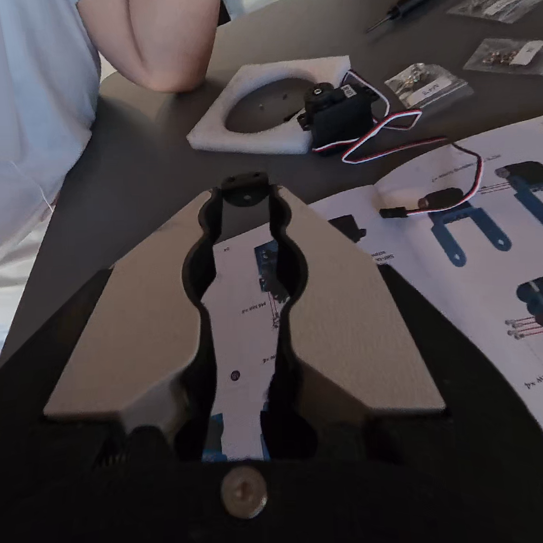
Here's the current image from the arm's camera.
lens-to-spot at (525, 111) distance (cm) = 24
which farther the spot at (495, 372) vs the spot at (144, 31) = spot at (144, 31)
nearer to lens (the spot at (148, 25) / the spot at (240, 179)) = spot at (240, 179)
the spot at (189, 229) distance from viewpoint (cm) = 11
